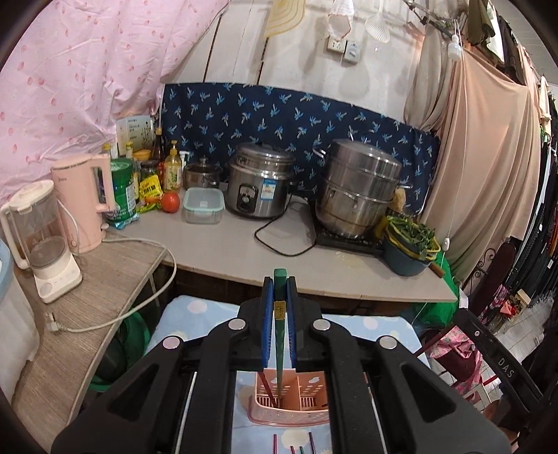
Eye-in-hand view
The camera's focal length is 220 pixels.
depth reading for the pink holder at (306,401) (cm) = 30
lens-to-spot at (412,233) distance (cm) = 63
estimated depth of the spot at (215,274) (cm) = 53
